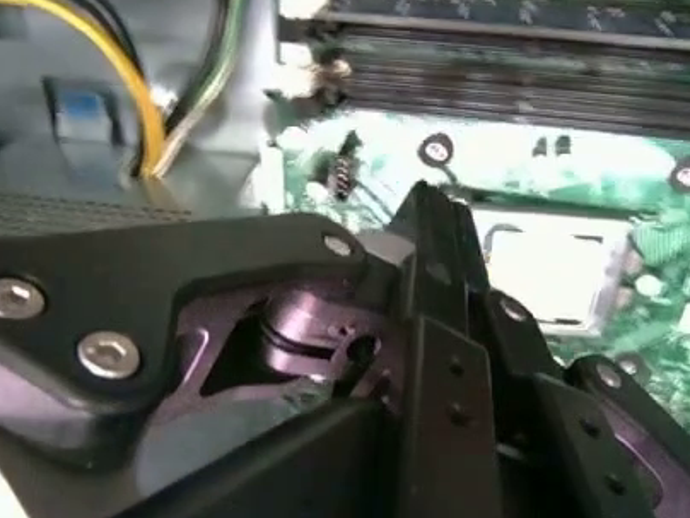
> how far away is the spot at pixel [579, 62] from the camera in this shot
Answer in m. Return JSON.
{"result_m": 0.185}
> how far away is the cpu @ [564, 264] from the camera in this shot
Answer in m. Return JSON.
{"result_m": 0.214}
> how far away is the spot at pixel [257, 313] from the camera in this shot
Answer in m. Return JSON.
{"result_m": 0.113}
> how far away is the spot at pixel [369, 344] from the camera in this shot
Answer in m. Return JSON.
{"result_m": 0.117}
